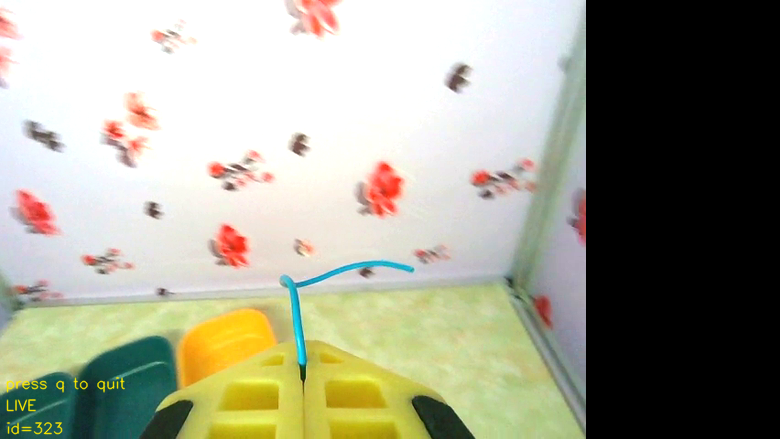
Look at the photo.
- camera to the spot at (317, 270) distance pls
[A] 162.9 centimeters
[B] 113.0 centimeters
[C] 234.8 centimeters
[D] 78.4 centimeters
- [D]
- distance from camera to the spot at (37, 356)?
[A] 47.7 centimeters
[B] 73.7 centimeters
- [B]
